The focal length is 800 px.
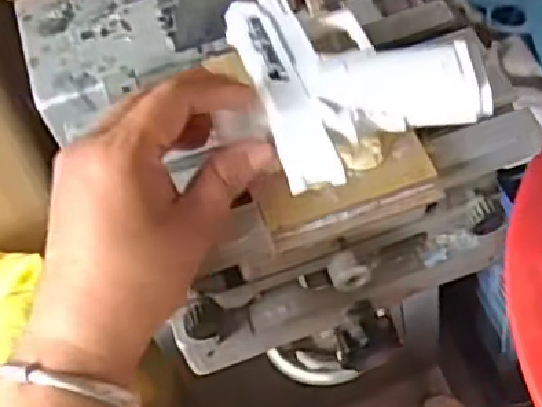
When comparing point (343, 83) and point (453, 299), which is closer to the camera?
point (343, 83)

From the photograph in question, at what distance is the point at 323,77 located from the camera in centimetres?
38.1

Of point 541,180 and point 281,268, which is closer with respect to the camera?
point 281,268

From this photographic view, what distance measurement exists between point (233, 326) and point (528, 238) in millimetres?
317

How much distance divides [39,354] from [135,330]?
0.122 feet

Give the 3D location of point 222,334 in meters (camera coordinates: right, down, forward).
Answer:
(-0.026, 0.071, 0.439)

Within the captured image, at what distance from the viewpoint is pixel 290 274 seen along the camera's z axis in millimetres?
440

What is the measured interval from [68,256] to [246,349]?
14.2cm

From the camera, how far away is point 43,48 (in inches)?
23.79

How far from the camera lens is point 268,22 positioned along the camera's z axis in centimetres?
42.1

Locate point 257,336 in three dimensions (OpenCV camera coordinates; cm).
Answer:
(-0.7, 7.3, 44.4)

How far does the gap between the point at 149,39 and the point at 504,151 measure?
0.30m

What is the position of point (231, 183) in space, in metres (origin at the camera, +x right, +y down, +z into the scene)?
(-0.017, -0.009, 0.362)

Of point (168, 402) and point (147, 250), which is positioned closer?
point (147, 250)

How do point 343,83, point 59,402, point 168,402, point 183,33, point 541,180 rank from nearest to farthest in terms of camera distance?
point 59,402
point 343,83
point 183,33
point 541,180
point 168,402

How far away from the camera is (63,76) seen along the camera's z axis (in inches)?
23.21

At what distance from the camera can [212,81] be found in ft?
1.20

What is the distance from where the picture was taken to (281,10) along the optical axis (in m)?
0.43

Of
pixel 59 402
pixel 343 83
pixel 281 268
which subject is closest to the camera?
pixel 59 402

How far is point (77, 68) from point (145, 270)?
0.30m

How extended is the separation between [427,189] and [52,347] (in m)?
0.18

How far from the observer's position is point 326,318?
45.0 centimetres

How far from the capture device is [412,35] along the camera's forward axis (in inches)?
18.44
